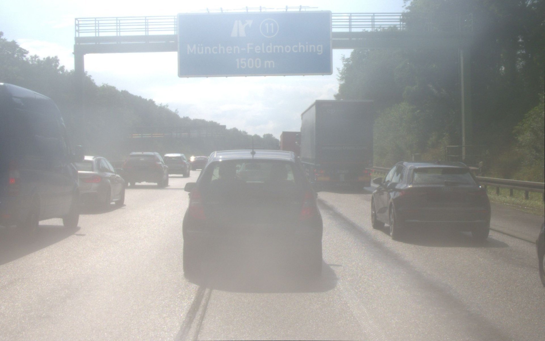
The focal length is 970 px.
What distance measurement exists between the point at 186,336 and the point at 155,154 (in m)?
36.9

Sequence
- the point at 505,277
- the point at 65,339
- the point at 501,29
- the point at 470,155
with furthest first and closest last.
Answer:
the point at 501,29
the point at 470,155
the point at 505,277
the point at 65,339

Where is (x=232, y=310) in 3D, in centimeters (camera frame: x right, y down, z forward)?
(-38, 139, 950)

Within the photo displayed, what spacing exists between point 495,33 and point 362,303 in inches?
2004

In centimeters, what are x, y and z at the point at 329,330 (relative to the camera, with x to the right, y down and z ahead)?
(52, 141, 849)

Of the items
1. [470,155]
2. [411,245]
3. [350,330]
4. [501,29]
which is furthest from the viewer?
[501,29]

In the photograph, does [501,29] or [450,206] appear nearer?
[450,206]

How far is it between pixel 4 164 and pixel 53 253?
1.64m

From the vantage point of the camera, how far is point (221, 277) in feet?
38.7

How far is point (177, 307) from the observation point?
31.7ft

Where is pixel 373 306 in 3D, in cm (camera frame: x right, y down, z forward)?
(102, 138, 970)

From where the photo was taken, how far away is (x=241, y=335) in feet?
26.6

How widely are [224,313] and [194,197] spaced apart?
2.75m

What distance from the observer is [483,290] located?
37.1 ft

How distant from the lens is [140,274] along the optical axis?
40.0ft

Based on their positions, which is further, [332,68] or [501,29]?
[501,29]

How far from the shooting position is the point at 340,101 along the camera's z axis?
140 feet

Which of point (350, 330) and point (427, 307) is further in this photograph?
point (427, 307)

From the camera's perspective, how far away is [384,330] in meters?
8.46

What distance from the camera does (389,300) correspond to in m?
10.0

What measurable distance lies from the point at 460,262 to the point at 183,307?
5652 millimetres

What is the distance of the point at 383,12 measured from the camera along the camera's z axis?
1989 inches

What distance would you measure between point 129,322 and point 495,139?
48642mm
